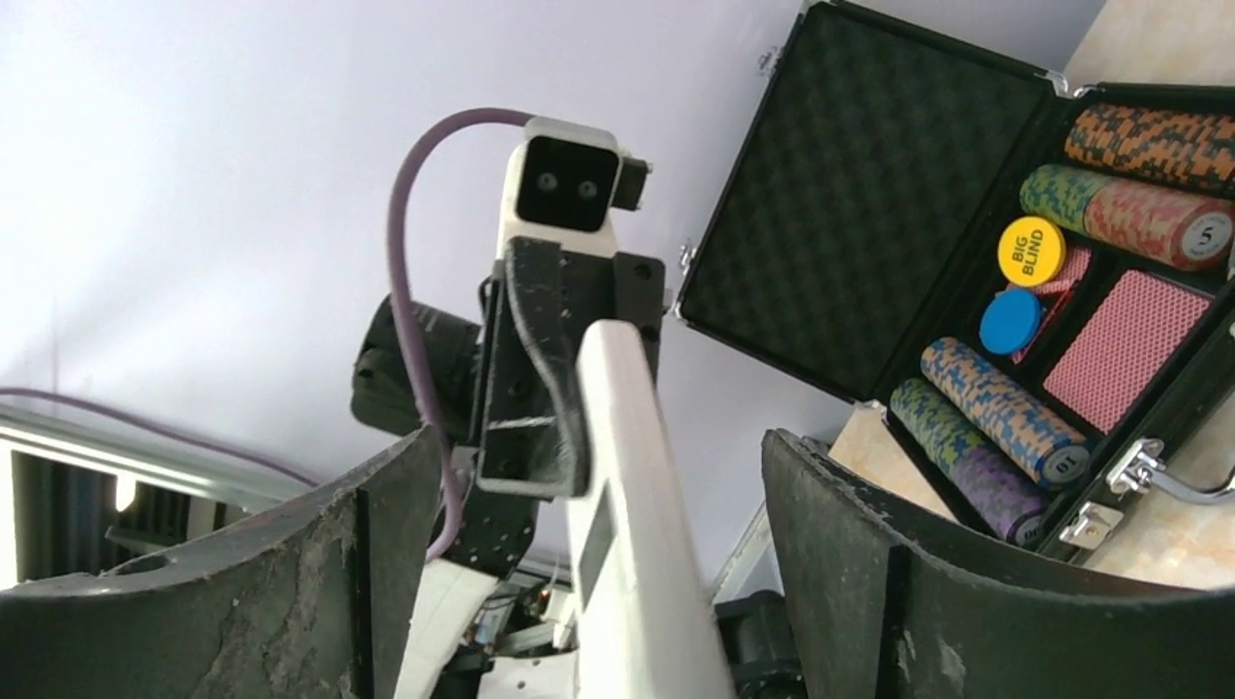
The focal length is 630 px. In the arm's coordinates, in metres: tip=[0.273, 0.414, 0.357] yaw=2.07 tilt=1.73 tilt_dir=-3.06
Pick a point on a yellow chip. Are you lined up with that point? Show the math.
Yellow chip: pixel (1031, 243)
Where the gripper would land if lowered vertically: (643, 455)
Error right in the picture ≈ 0.086 m
Error up in the picture ≈ 0.313 m
Picture right, in the arm's axes = (cos(yaw), sin(yaw)) = (cos(2.07), sin(2.07)) = (-0.479, 0.878)
Picture up, in the arm's axes = (-sin(yaw), cos(yaw)) = (-0.878, -0.479)
Move = error right × picture right + error up × picture up = 0.086 × (-0.479, 0.878) + 0.313 × (-0.878, -0.479) = (-0.316, -0.074) m
New position = tip + move = (0.273, 0.414) + (-0.316, -0.074) = (-0.043, 0.340) m
Distance to move = √((-0.316)² + (-0.074)²) = 0.325 m
Lined up (within 0.02 m)? 0.325 ≥ 0.02, so no
